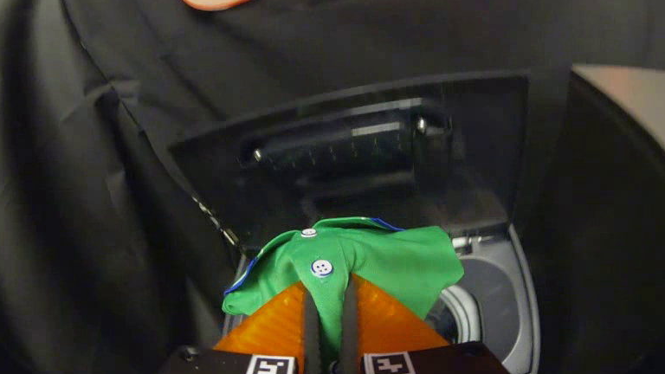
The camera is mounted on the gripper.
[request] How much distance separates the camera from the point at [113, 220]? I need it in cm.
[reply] 44.2 cm
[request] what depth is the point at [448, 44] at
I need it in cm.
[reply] 44.0 cm
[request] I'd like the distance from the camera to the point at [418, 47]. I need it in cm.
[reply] 45.6 cm
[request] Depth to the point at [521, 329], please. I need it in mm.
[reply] 224 mm
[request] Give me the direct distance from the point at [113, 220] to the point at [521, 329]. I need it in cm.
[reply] 71.3 cm
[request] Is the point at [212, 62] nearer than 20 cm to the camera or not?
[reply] no
